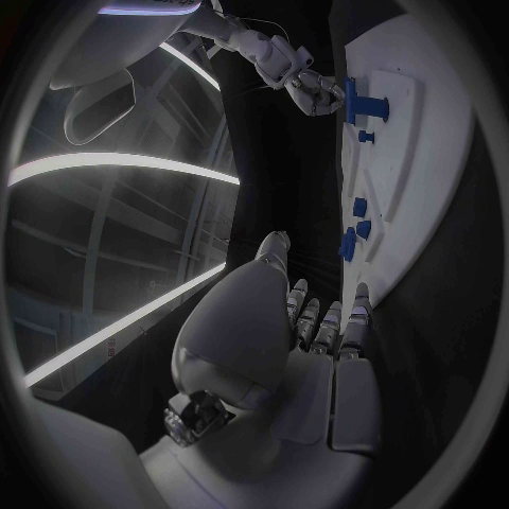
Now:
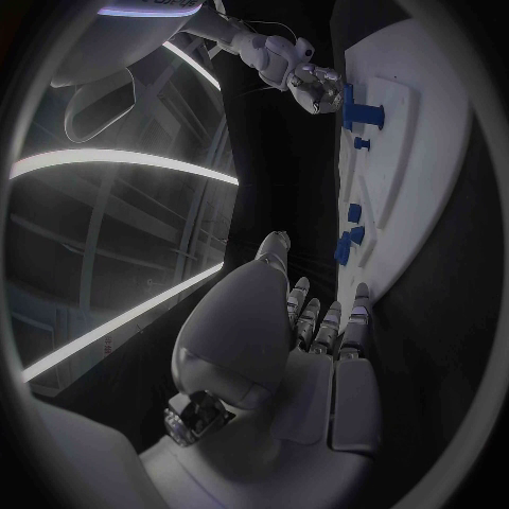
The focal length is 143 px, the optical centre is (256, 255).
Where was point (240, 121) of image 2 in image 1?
[240, 120]
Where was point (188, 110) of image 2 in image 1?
[187, 111]
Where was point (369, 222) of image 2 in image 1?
[376, 215]
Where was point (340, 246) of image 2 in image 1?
[345, 242]
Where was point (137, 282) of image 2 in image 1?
[140, 284]
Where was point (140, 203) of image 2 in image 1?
[141, 205]
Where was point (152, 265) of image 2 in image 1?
[154, 267]
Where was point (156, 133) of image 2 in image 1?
[156, 135]
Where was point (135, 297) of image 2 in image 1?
[138, 299]
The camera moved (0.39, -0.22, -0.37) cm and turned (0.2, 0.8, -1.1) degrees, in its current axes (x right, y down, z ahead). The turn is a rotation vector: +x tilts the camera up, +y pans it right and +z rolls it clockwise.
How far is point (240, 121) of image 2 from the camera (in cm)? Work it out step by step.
In image 1: (240, 120)
Lens distortion: too large to triangulate
Estimated depth ~ 122.2 cm
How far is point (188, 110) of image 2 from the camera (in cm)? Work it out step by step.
In image 1: (187, 111)
Lens distortion: too large to triangulate
Estimated depth ~ 188.4 cm
